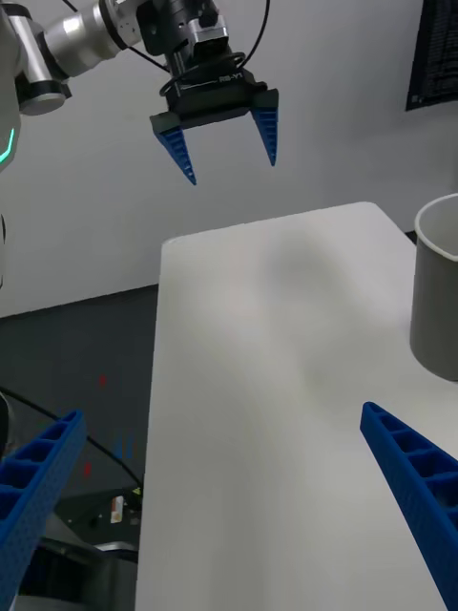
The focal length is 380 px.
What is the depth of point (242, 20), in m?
1.408
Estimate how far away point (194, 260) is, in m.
0.954
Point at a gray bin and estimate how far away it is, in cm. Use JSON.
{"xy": [436, 286], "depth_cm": 49.5}
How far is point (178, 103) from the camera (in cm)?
47.4
